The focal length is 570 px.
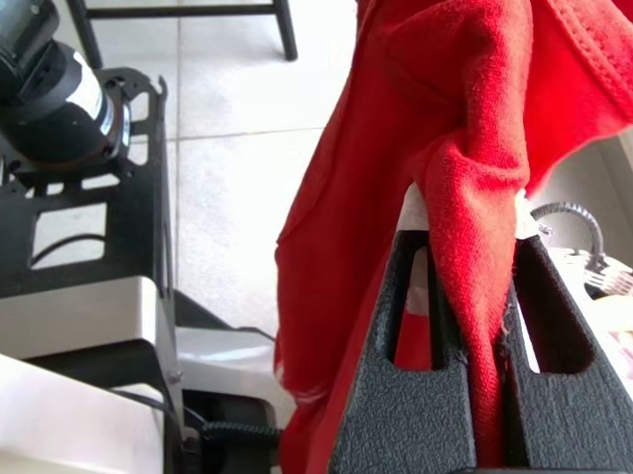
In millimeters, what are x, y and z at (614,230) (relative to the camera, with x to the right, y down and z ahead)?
(567, -10, 1009)

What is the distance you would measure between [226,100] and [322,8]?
14.93 inches

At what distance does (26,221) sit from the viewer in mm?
538

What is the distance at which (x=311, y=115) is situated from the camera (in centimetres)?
128.6

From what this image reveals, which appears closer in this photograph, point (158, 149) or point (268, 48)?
point (158, 149)

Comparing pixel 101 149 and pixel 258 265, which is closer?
pixel 101 149

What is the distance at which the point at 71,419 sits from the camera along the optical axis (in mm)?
341

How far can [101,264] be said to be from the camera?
50.4cm

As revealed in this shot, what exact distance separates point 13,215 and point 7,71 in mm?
159

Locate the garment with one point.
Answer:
(498, 30)

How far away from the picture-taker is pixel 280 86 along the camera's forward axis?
1.335 m

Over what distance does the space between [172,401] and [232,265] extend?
2.114ft

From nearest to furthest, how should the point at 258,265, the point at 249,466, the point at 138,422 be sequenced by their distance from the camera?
1. the point at 138,422
2. the point at 249,466
3. the point at 258,265

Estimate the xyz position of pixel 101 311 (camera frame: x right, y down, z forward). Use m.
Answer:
(-0.164, 0.058, 0.477)

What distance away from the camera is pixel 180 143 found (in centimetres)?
126.7

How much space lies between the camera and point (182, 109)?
131.0 cm

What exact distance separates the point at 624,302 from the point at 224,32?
45.03 inches

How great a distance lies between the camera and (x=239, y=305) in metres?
1.076
